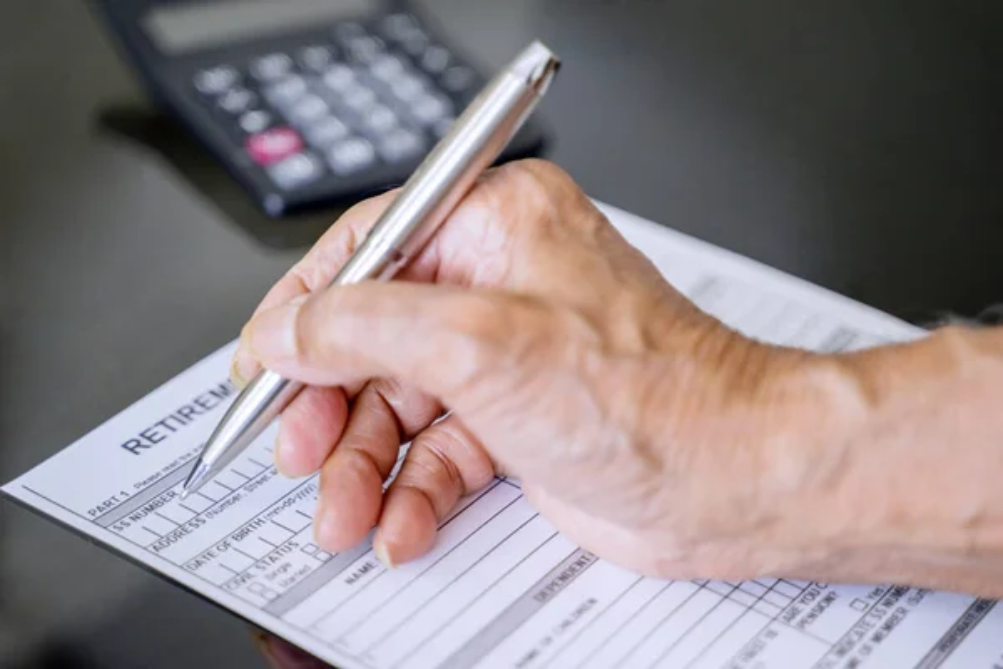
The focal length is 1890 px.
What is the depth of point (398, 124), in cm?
56.2
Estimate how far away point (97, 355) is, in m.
0.495
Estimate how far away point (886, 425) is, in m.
0.397
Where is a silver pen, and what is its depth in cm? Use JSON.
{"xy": [398, 233], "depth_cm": 41.3}
